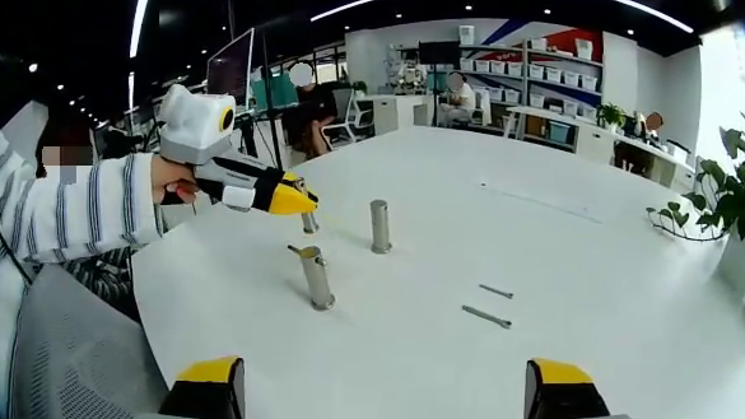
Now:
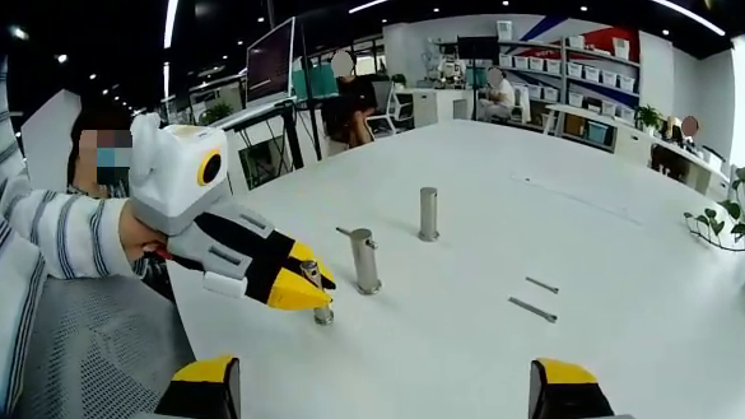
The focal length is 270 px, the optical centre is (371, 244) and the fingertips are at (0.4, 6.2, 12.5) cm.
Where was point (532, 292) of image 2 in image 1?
[486, 299]
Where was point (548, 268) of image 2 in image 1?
[504, 272]
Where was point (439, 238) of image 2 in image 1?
[393, 250]
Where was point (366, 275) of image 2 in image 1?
[318, 291]
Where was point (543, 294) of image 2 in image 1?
[497, 300]
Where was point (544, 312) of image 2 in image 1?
[498, 318]
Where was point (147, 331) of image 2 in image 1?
[117, 354]
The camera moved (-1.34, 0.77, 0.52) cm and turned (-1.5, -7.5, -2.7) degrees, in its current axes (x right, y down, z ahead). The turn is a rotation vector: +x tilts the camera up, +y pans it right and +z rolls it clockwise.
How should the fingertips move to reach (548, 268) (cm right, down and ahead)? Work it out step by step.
Same point in image 1: (504, 272)
Lens distortion: too large to triangulate
Estimated depth ≈ 25.7 cm
Right of the camera ≈ 19.9 cm
Down from the camera ≈ 2.7 cm
Offset = (right, down, depth) − fingertips = (19.9, 2.7, 25.7) − (0.4, 6.2, 12.5) = (19.5, -3.5, 13.2) cm
Would closing now pinch that exact spot? no
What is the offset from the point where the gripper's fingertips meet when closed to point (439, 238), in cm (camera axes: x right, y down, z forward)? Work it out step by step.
Same point in image 1: (393, 250)
Lens distortion: too large to triangulate
Estimated depth ≈ 32.7 cm
Right of the camera ≈ 8.5 cm
Down from the camera ≈ -0.7 cm
Offset = (right, down, depth) − fingertips = (8.5, -0.7, 32.7) − (0.4, 6.2, 12.5) = (8.1, -6.9, 20.2) cm
Would closing now pinch that exact spot? no
